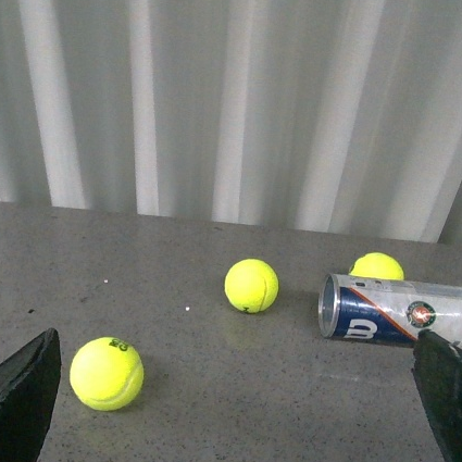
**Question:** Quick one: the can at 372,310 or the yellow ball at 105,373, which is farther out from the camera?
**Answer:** The can.

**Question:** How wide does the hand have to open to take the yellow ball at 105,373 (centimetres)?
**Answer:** Approximately 6 cm.

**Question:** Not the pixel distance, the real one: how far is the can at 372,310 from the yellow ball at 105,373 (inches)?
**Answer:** Approximately 11 in.

